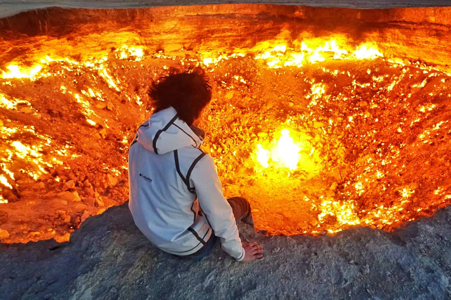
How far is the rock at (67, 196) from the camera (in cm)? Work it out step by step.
Edge pixels: (57, 195), (80, 198)
Actual size: about 36.5 cm
Size in the image = sqrt((80 - 57)^2 + (198 - 195)^2) = 23 px
Focal length: about 310 px
Distance = focal length * actual size / size in the image = 310 * 36.5 / 23 = 492.0 cm
